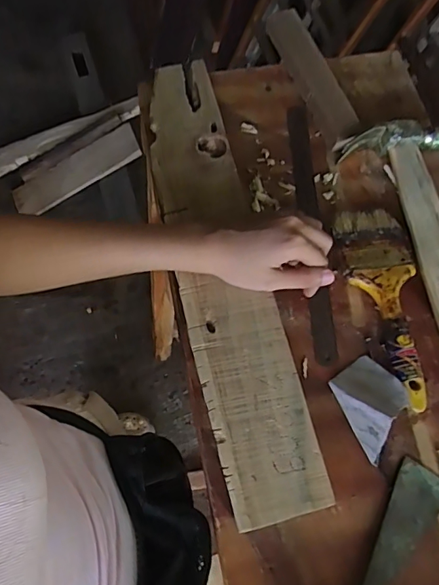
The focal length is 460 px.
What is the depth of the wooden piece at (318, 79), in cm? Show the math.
Edge pixels: (277, 11), (345, 138)
True size across the view ≈ 16.5 cm
Apparent size = √((345 − 277)² + (138 − 11)²) = 144 px
Distance = focal length × true size / apparent size = 460 × 16.5 / 144 = 52.7 cm
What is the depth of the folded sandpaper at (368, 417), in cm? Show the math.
Edge pixels: (332, 378), (378, 461)
True size across the view ≈ 8.4 cm
Apparent size = √((378 − 332)² + (461 − 378)²) = 95 px
Distance = focal length × true size / apparent size = 460 × 8.4 / 95 = 40.7 cm
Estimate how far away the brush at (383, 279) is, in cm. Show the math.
Edge pixels: (364, 210), (415, 412)
True size across the view ≈ 19.9 cm
Apparent size = √((415 − 364)² + (412 − 210)²) = 208 px
Distance = focal length × true size / apparent size = 460 × 19.9 / 208 = 44.0 cm
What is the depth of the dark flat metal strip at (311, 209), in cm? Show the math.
Edge pixels: (293, 105), (328, 366)
True size across the view ≈ 27.4 cm
Apparent size = √((328 − 293)² + (366 − 105)²) = 263 px
Distance = focal length × true size / apparent size = 460 × 27.4 / 263 = 47.9 cm
